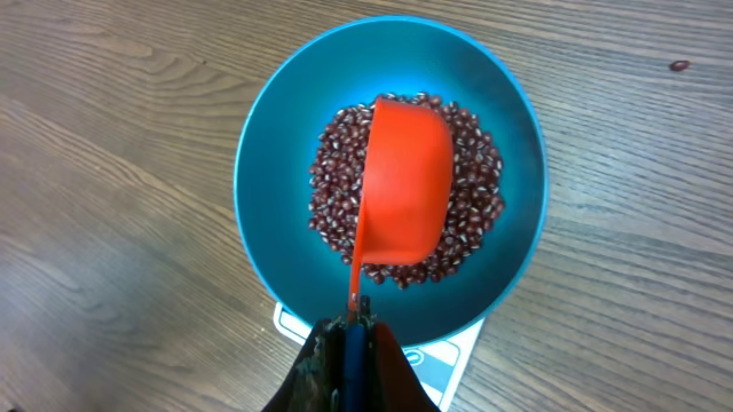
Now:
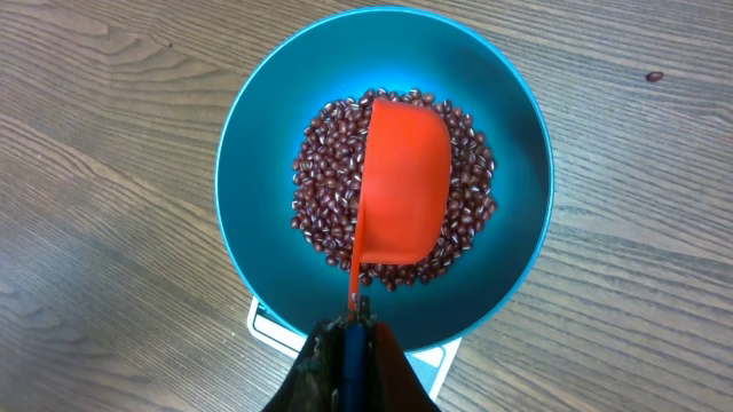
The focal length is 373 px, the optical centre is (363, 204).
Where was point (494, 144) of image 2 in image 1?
[501, 144]
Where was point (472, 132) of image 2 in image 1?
[479, 132]
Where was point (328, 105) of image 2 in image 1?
[340, 112]
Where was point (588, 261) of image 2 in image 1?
[609, 261]
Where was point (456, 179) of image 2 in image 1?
[463, 178]
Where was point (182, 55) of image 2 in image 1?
[215, 71]
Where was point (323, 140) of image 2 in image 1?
[337, 145]
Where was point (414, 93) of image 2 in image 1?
[421, 96]
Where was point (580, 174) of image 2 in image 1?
[599, 171]
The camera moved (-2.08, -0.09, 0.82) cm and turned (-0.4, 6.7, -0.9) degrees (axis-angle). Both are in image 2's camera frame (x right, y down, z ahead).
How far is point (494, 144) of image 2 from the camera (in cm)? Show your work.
In image 1: (501, 144)
Lens distortion: small
With the camera's turn undone = (501, 144) rotated by (0.4, -6.7, 0.9) degrees = (454, 145)
Disparity in x = 454 - 494 = -40 px
Pixels from centre = 454 - 363 = 91 px
Depth = (focal length * move right - pixels from centre * move ahead) / disparity = (373 * (-2.08) - 91 * 0.82) / (-40) = (-775.84 - 74.62) / (-40) = -850.46 / (-40) = 21.3 cm
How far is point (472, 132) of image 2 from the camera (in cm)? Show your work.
In image 1: (479, 132)
Lens distortion: small
With the camera's turn undone = (479, 132) rotated by (0.4, -6.7, 0.9) degrees = (434, 133)
Disparity in x = 434 - 472 = -38 px
Pixels from centre = 434 - 363 = 71 px
Depth = (focal length * move right - pixels from centre * move ahead) / disparity = (373 * (-2.08) - 71 * 0.82) / (-38) = (-775.84 - 58.22) / (-38) = -834.06 / (-38) = 21.9 cm
